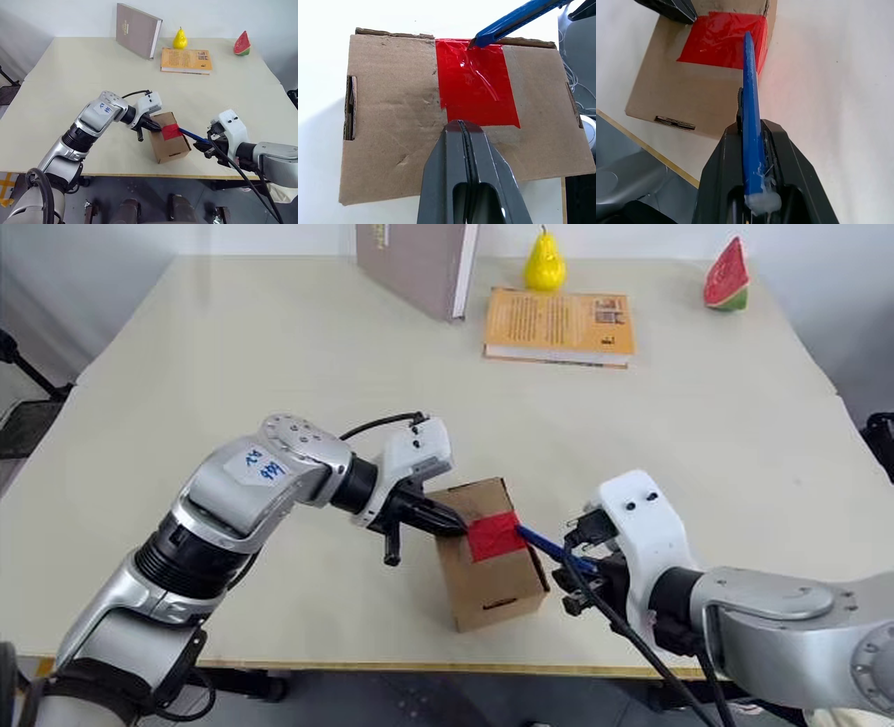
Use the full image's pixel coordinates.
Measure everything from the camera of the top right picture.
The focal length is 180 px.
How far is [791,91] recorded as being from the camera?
18.5 cm

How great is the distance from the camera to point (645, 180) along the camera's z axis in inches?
15.30

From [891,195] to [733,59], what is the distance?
6.88 inches

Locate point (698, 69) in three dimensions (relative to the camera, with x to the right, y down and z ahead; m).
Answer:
(-0.031, -0.030, 0.131)

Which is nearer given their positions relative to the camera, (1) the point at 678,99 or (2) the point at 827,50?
(1) the point at 678,99

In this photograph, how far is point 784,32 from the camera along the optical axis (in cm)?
19.5

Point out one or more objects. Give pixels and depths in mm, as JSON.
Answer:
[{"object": "tape", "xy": [721, 42], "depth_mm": 134}, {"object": "cutter", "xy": [750, 93], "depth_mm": 79}]

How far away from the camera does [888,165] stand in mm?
160

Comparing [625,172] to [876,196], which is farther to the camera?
[625,172]

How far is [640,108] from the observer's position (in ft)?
0.430

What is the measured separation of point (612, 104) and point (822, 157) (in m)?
0.280

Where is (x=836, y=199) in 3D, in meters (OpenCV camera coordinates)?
(0.085, 0.080, 0.165)

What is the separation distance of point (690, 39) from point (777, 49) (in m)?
0.095

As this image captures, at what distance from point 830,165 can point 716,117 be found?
118 millimetres

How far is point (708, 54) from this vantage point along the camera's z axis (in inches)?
5.24

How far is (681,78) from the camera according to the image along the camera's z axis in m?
0.132

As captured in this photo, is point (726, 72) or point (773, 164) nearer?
point (773, 164)

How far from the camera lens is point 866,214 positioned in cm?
15.7
